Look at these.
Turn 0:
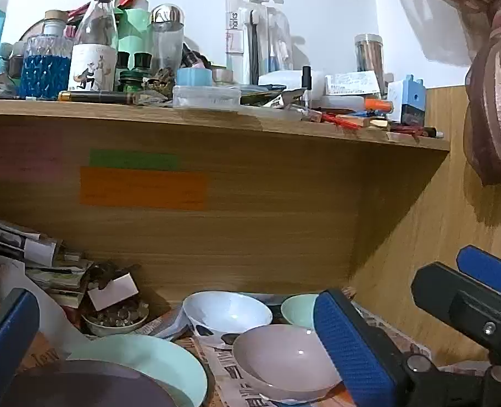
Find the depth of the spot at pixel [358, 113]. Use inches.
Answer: 16.1
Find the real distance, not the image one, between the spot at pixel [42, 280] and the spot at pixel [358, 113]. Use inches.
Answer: 18.1
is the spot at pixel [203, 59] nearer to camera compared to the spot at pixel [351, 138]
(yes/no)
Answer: No
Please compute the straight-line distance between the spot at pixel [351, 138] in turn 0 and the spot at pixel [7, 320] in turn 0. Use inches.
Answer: 14.6
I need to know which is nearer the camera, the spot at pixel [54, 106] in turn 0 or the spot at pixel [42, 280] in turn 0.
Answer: spot at pixel [54, 106] in turn 0
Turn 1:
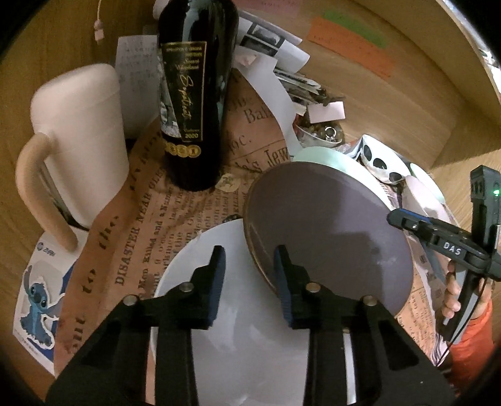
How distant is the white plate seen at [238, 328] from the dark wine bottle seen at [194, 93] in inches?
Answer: 7.3
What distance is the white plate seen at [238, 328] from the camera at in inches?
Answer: 4.6
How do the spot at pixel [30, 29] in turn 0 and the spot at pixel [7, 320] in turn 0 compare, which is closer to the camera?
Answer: spot at pixel [7, 320] in turn 0
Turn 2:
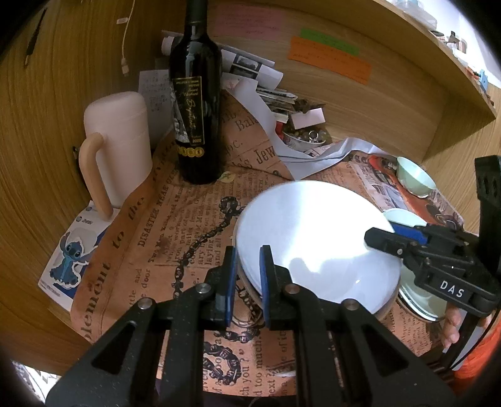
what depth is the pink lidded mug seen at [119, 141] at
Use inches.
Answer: 6.4
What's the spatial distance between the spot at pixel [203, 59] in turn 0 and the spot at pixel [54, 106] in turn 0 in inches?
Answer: 9.9
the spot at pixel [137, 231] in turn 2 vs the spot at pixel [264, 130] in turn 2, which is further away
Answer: spot at pixel [264, 130] in turn 2
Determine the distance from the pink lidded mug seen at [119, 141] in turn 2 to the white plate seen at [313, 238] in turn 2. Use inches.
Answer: 8.9
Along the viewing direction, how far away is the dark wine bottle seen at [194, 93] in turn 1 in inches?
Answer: 5.3
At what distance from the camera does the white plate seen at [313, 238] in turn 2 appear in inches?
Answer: 7.1
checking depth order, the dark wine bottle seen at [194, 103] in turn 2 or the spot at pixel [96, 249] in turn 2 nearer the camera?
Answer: spot at pixel [96, 249] in turn 2
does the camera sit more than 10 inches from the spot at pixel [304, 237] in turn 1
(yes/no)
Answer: No
